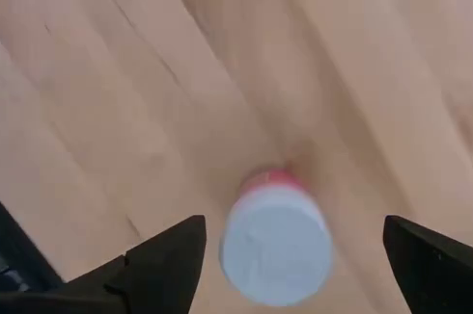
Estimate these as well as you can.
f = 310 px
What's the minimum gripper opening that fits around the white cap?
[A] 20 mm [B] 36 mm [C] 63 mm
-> [B]
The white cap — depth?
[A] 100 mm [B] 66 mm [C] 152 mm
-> [A]
